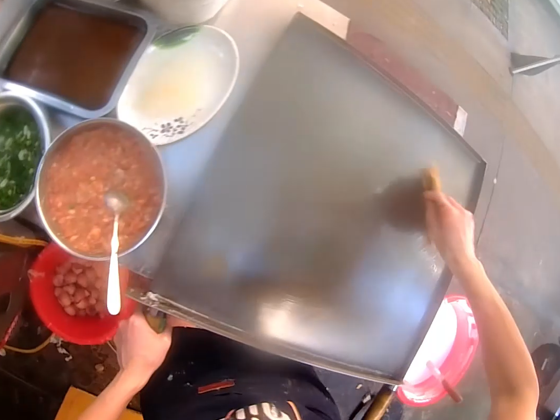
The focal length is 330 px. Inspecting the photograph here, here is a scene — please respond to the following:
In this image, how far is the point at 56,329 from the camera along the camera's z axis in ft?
2.572

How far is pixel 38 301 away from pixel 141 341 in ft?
2.272

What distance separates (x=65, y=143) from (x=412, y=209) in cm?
62.5

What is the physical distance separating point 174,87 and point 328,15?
1.124 feet

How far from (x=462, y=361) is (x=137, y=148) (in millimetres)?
1025

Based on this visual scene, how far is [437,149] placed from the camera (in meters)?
0.624

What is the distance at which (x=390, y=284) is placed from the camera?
2.060 feet

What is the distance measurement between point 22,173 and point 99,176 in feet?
0.543

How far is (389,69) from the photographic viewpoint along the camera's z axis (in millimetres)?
589

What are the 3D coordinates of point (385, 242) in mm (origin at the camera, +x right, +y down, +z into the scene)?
(214, 65, 630)

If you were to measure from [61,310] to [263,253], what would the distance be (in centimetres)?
82.0

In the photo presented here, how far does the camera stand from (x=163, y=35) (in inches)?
17.23

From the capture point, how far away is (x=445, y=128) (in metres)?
0.633

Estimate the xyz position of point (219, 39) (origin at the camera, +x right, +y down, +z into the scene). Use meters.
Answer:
(-0.096, -0.276, 0.463)

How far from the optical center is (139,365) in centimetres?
39.6

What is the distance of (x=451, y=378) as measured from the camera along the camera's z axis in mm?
783

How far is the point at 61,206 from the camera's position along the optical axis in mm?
347

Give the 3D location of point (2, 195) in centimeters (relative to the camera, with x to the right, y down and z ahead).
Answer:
(-42.0, -2.7, 35.8)
